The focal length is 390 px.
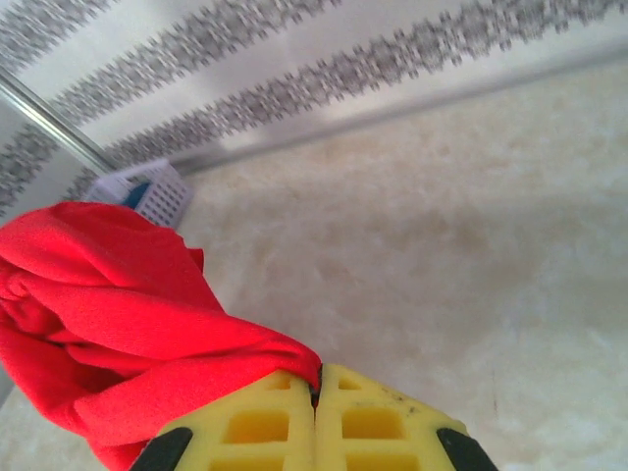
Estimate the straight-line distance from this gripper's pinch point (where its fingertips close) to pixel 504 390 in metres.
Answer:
0.276

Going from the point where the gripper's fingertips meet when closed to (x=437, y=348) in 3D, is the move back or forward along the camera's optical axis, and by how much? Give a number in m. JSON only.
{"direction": "forward", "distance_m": 0.259}

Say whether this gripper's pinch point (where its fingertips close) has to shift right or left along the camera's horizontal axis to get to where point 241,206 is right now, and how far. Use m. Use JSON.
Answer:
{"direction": "left", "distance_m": 0.121}

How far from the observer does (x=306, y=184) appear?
58.9 cm

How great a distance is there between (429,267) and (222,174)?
47.6cm

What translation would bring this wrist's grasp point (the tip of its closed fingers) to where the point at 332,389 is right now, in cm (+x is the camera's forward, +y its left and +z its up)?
(-1.6, -0.3, 0.5)

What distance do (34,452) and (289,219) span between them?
19.64 inches

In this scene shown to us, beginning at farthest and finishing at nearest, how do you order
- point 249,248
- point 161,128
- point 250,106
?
point 161,128 > point 250,106 > point 249,248

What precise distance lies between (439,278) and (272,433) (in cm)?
34.6

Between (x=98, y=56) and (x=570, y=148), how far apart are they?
2.356 feet

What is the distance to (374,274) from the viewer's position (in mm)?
434

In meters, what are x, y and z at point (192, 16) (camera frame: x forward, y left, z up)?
(0.550, 0.175, 0.322)

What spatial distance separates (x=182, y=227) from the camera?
0.705m

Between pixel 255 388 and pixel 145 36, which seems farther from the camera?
pixel 145 36

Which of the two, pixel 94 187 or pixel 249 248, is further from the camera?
pixel 94 187

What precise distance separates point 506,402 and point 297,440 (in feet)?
0.990

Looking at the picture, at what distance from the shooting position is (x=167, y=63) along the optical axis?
0.631 m

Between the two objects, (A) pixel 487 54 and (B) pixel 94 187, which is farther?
(B) pixel 94 187

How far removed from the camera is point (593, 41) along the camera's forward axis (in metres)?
0.453

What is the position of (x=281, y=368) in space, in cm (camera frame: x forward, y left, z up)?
(8.9, 0.8, -3.0)

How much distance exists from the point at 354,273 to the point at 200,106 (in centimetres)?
44.8

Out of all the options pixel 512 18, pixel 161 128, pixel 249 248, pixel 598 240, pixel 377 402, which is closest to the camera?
pixel 377 402

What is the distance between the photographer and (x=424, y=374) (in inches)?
13.57

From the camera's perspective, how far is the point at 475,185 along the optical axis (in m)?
0.432

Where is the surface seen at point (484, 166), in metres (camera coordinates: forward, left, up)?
(0.442, -0.196, 0.084)

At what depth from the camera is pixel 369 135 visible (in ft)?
1.902

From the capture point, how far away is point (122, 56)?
2.100 ft
